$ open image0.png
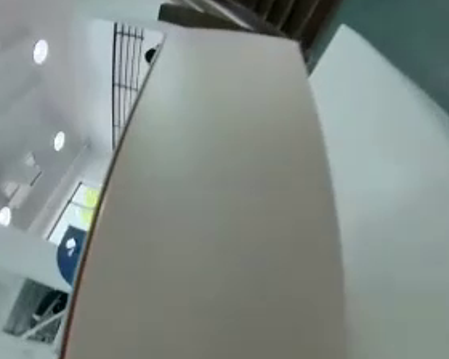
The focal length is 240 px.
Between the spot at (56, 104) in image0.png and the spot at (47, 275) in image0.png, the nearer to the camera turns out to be the spot at (47, 275) in image0.png.
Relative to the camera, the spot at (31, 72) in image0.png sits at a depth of 6.03 m.
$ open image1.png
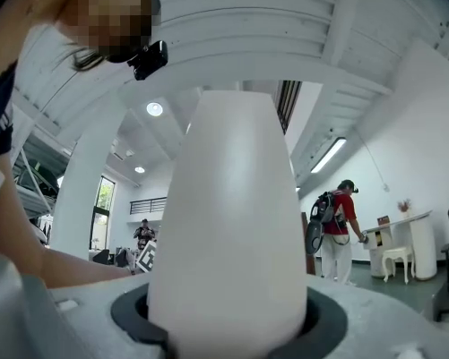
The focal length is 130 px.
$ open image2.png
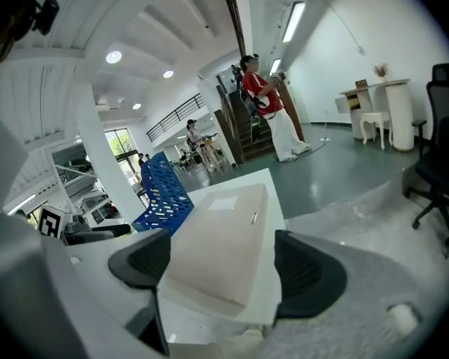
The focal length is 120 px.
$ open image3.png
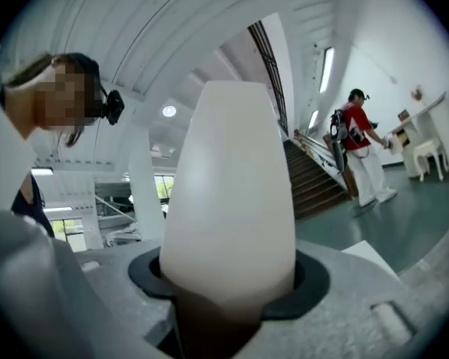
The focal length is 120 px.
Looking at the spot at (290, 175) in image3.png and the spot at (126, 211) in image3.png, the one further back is the spot at (290, 175) in image3.png.
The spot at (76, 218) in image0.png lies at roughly 7.78 m from the camera.
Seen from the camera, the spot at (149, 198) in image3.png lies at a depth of 1.22 m.
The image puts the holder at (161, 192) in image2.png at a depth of 0.43 m.
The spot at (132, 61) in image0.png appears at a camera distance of 6.51 m.
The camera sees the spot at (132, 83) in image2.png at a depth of 4.27 m.
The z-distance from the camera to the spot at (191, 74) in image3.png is 4.03 m.
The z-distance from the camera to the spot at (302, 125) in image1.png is 1.96 m.
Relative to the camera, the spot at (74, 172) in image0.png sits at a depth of 8.45 m.
